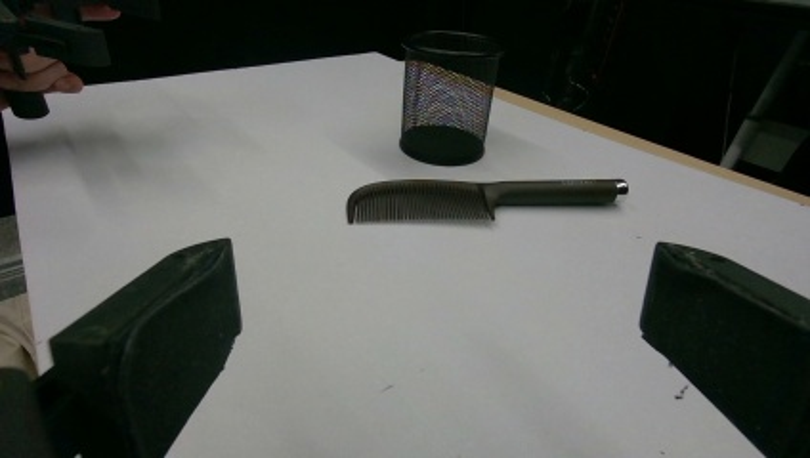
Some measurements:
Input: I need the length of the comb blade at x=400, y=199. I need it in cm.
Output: 10.2cm
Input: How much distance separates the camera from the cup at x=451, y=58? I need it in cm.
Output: 32.0cm
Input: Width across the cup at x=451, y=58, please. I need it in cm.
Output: 7.4cm
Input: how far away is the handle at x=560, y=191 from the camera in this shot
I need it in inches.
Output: 12.5in
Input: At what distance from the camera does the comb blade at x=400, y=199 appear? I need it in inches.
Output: 12.3in
